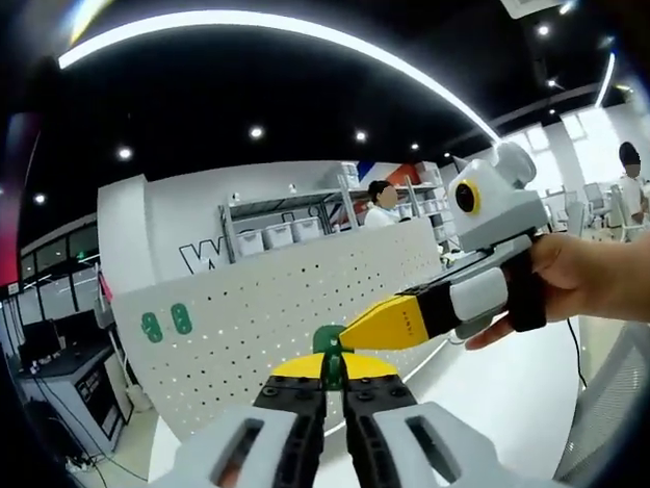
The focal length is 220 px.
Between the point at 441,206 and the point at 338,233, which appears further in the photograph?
the point at 441,206

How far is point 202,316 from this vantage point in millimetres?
266

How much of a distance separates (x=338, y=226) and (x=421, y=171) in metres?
3.152

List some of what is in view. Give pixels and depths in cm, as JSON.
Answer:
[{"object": "white perforated mounting plate", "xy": [261, 308], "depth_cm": 31.1}, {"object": "small green hook", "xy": [329, 339], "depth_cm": 12.2}]

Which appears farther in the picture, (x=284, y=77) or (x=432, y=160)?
(x=432, y=160)

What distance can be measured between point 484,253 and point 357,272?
280mm

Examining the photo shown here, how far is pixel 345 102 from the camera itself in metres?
2.600

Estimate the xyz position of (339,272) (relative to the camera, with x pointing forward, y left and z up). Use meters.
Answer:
(0.388, -0.026, -0.050)

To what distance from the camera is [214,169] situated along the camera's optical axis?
8.633 feet

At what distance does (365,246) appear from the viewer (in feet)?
1.396

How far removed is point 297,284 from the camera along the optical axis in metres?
0.346

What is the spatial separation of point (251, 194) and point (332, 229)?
1.305m

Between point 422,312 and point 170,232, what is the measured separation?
2890 mm

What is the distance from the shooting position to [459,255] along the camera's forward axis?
1661 millimetres

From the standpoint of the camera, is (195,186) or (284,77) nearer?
(284,77)

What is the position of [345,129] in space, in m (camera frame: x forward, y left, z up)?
(3.204, -0.327, 1.850)

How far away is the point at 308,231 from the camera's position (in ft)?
8.128

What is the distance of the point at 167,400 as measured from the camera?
205mm
